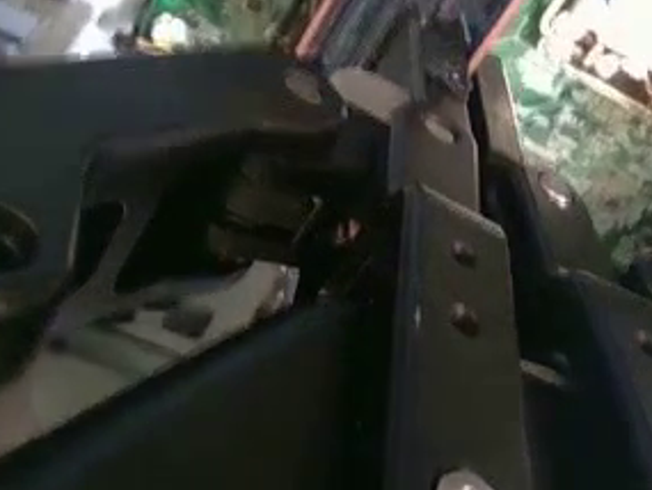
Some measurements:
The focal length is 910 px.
How far away does the surface at (209, 115) sit from the point where this was shot?
(A) 3.9 in (B) 5.9 in (C) 2.5 in (D) 9.1 in
A
Depth ordering question: the surface at (618, 449) in front of the surface at (227, 172) relative to the camera?
(A) Yes (B) No
A
Does the surface at (97, 230) or the surface at (426, 90) sit farther from the camera?
(A) the surface at (97, 230) (B) the surface at (426, 90)
B
How far is the surface at (646, 452) from where the picture was taken?
(A) 4.7 in (B) 7.3 in (C) 3.0 in
C
